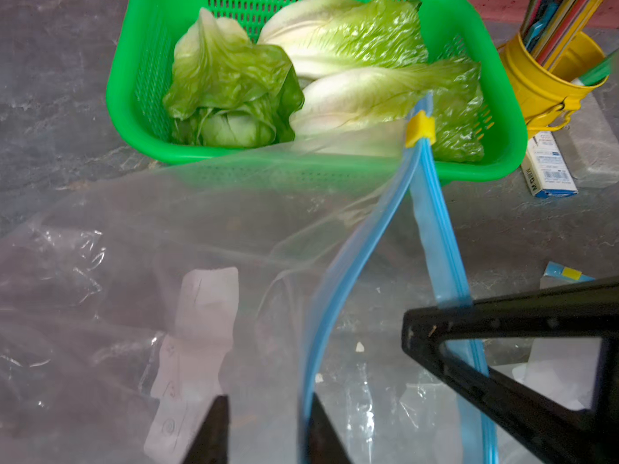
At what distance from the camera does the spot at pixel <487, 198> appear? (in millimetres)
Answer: 406 millimetres
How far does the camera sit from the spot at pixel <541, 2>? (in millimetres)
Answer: 322 millimetres
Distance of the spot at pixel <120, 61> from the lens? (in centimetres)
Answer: 23.4 centimetres
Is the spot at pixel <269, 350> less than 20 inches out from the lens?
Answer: Yes
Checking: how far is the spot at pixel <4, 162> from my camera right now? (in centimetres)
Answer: 27.1 centimetres
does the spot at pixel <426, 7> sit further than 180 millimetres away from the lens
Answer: Yes
